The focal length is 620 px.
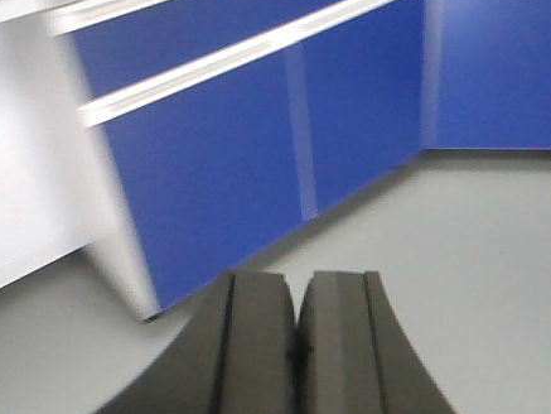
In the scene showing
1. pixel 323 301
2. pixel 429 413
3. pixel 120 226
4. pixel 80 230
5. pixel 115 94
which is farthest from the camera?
pixel 80 230

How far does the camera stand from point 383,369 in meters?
0.092

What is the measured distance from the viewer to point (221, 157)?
1068mm

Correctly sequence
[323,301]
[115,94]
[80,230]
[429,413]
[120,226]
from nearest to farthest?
[429,413]
[323,301]
[115,94]
[120,226]
[80,230]

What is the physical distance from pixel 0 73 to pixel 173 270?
468 mm

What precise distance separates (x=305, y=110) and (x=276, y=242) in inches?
12.96

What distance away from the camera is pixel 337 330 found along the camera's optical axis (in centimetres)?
10.0

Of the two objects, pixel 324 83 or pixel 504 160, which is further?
pixel 504 160

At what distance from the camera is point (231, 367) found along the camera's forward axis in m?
0.094

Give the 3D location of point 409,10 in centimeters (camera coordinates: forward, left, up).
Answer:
(116.7, -25.7, 37.8)

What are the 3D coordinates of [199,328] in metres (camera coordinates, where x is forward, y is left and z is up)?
(0.102, 0.012, -0.019)

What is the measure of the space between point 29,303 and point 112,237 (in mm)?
345

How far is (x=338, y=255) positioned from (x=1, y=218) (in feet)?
2.264

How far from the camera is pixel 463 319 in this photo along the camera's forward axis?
1181mm

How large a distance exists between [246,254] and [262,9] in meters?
0.488

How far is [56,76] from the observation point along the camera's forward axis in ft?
2.997

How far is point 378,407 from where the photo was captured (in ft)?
0.276

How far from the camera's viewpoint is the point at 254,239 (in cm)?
122.7

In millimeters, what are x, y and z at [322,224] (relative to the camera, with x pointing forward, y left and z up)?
(1403, -105, -38)

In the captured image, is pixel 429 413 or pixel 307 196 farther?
pixel 307 196

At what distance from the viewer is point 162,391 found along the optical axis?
0.279ft

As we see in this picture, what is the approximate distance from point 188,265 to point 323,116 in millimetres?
385

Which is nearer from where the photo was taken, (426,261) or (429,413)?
(429,413)
